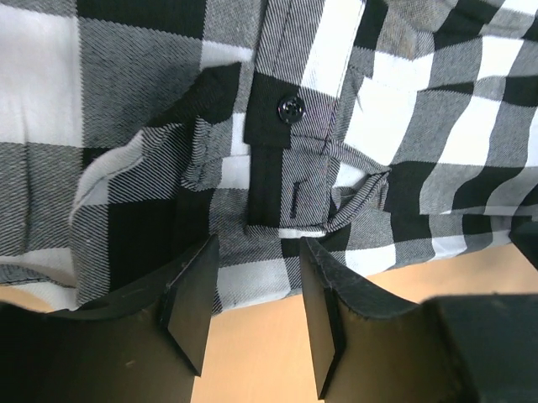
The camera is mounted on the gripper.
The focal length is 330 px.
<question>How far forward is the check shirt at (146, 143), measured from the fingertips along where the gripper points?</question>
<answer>1.0 centimeters</answer>
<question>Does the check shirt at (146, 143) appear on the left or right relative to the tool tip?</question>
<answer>left</answer>
